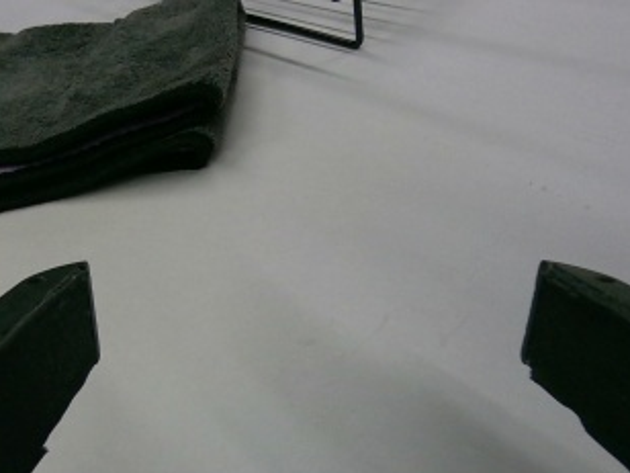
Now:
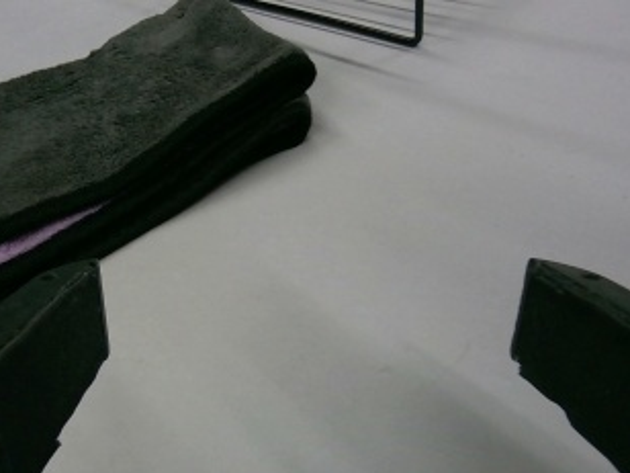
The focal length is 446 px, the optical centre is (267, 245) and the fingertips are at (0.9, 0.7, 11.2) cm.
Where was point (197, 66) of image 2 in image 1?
[162, 63]
